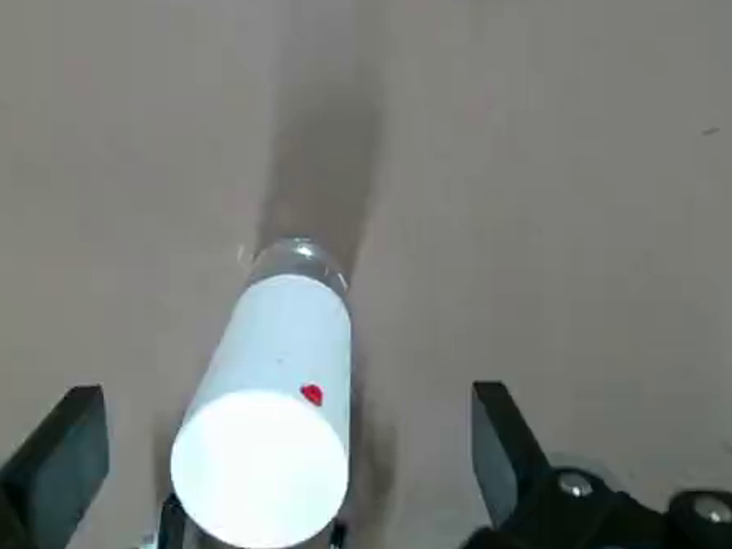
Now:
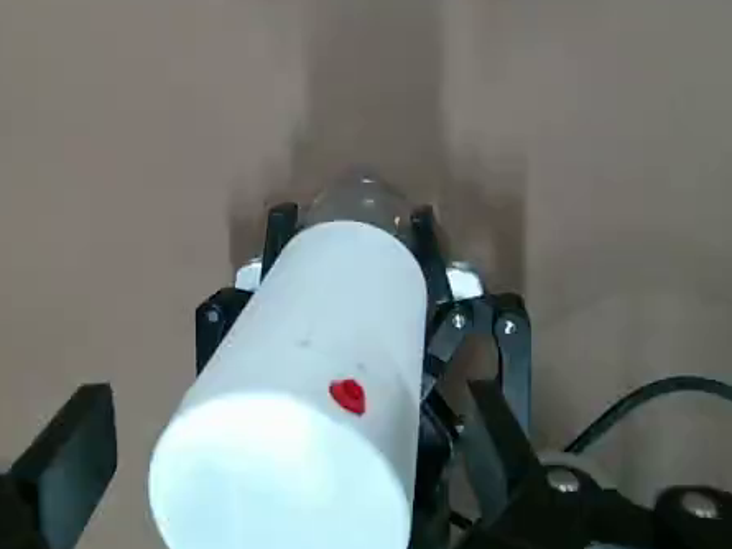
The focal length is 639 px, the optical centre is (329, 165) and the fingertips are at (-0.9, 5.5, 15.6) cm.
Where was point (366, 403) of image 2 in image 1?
[322, 399]
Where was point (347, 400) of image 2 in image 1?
[313, 396]
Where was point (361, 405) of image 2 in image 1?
[320, 400]
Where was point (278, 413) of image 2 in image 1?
[268, 403]
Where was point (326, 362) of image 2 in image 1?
[295, 373]
